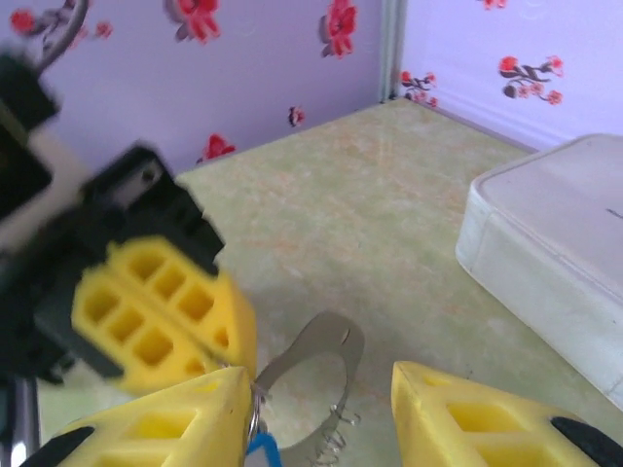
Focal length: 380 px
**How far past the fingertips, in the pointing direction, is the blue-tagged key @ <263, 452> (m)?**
0.011 m.

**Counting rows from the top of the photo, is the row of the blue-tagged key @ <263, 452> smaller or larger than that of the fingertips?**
Larger.

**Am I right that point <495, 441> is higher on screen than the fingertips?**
No.

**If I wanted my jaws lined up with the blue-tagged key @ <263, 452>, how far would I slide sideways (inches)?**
0.7 in to the left.

